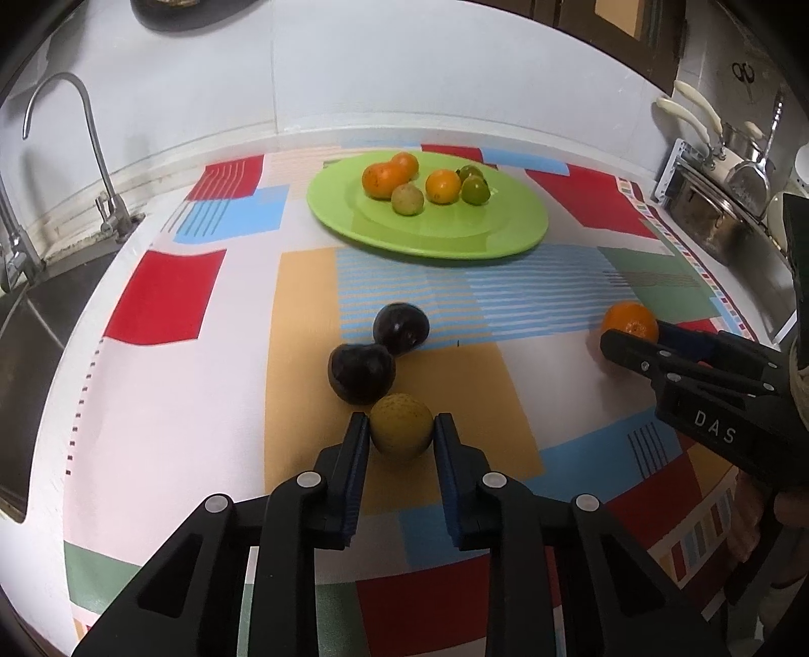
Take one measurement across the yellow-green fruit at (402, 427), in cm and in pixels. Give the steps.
Actual size ~ 2.6 cm
Edges: (397, 393), (407, 459)
Apparent size = sqrt((407 - 397)**2 + (459 - 393)**2) = 67 px
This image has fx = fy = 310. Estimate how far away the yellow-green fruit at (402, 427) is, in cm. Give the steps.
Distance = focal length * actual size / apparent size = 310 * 2.6 / 67 = 12.0 cm
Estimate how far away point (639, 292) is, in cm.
22.4
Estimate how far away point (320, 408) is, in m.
0.142
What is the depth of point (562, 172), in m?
0.382
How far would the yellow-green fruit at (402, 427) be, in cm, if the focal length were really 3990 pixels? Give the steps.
Distance = focal length * actual size / apparent size = 3990 * 2.6 / 67 = 154.8 cm
